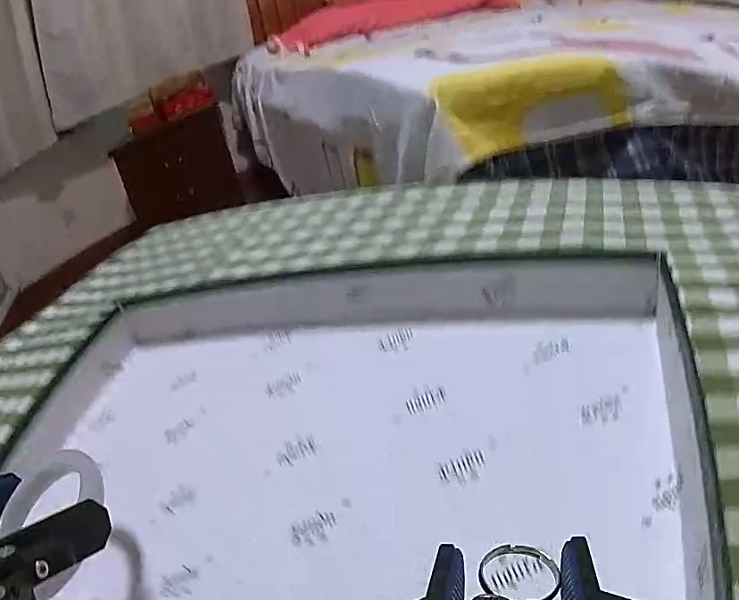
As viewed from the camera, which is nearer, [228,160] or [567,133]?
[567,133]

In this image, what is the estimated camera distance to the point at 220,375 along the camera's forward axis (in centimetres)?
29.0

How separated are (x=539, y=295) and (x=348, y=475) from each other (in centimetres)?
12.1

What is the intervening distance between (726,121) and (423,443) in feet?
2.08

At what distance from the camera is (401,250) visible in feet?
1.29

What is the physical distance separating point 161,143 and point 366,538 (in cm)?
213.6

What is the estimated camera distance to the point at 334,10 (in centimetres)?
200.2

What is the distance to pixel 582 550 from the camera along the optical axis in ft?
0.32

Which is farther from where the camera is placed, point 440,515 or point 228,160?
point 228,160

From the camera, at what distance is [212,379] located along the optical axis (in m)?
0.29

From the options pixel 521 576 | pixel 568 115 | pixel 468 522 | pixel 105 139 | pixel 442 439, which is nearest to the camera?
pixel 521 576

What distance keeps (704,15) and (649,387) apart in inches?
61.09

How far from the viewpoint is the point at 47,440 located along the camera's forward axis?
0.28 meters

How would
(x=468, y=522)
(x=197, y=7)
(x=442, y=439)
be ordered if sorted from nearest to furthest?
(x=468, y=522)
(x=442, y=439)
(x=197, y=7)

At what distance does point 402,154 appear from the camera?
567 millimetres

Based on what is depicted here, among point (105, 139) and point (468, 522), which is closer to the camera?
point (468, 522)

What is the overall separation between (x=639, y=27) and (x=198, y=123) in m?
1.64

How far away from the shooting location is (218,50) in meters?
2.14

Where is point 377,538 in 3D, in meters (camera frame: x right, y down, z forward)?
(0.001, 0.080, 0.174)

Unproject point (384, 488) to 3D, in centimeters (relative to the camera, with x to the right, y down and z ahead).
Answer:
(0.4, 6.8, 19.2)

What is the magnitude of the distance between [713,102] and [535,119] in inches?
10.44

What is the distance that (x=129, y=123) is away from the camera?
207.2 cm

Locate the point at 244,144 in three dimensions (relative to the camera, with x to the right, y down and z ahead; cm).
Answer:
(-58.0, -70.5, 236.3)
